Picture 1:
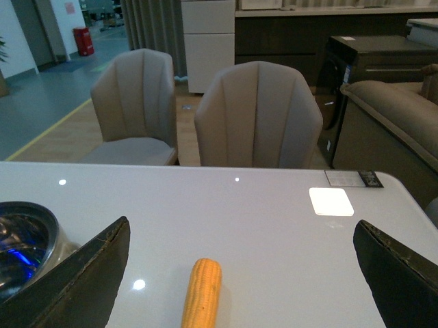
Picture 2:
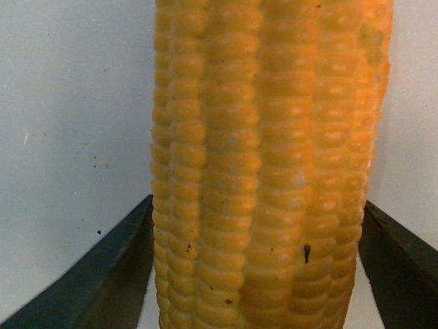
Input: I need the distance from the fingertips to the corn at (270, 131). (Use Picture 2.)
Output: Close to 0.050m.
